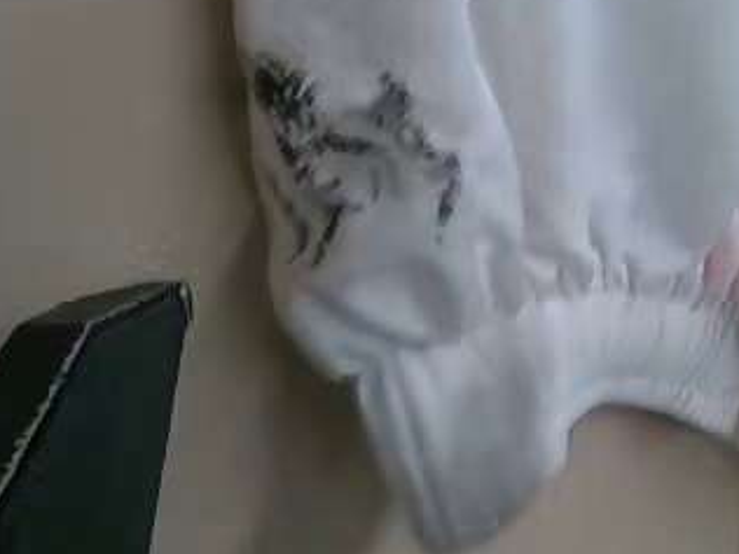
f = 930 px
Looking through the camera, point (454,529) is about 10 cm away.
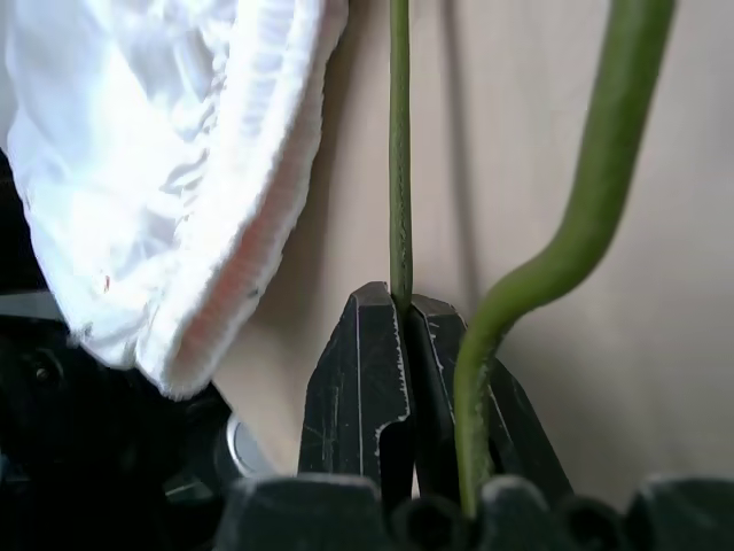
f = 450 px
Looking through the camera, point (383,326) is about 7 cm away.
